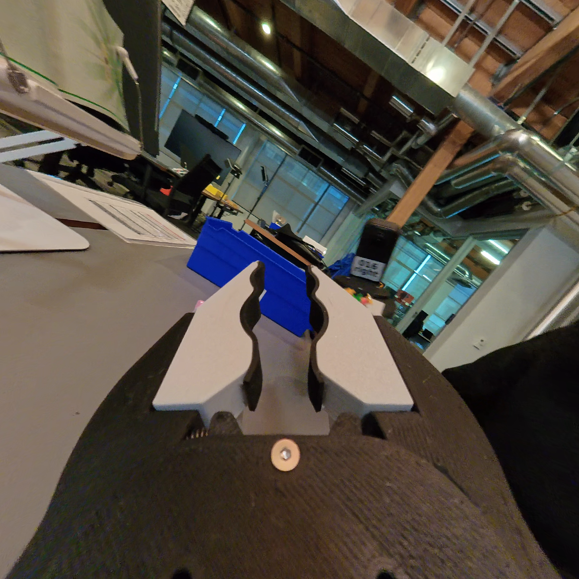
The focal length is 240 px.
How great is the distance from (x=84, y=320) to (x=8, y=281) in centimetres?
6.1

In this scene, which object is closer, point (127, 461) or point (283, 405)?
point (127, 461)

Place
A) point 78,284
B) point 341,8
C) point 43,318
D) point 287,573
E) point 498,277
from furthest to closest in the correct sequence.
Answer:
point 498,277, point 341,8, point 78,284, point 43,318, point 287,573

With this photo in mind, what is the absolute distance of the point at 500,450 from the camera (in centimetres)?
29.8

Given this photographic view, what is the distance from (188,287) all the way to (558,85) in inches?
151.59

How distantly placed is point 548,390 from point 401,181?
14.907ft

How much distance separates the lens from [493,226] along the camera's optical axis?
3297 millimetres

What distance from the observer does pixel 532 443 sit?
0.912 feet

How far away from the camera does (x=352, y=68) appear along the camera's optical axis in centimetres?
338.9

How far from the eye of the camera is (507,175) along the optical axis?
90.27 inches

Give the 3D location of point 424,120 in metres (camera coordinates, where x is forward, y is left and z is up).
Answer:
(2.559, -1.421, 1.777)

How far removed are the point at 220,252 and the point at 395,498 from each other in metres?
0.446

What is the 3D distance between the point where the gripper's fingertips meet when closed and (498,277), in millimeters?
3437

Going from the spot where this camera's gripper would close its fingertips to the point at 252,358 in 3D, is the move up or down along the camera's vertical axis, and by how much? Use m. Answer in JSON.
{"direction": "down", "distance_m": 0.036}

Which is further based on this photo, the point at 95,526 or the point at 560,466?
the point at 560,466

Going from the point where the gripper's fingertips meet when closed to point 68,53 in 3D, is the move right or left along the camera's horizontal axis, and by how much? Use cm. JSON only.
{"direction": "left", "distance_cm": 16.3}

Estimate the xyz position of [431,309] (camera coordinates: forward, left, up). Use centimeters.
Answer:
(444.1, -259.9, -36.1)

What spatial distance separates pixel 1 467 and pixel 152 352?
10.7 centimetres

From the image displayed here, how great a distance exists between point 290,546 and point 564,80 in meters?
3.920

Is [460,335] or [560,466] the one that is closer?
[560,466]

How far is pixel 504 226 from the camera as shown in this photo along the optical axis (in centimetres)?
310.1

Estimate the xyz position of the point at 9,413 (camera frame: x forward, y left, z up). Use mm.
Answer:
(125, 144, -64)

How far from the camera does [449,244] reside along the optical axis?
4725 mm

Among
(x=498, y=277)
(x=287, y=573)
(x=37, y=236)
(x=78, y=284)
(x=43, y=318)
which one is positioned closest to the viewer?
(x=287, y=573)

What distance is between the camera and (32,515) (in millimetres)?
102

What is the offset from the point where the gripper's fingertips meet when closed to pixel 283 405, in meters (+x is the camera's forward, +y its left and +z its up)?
(0.118, 0.007, -0.144)

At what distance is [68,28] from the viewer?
6.91 inches
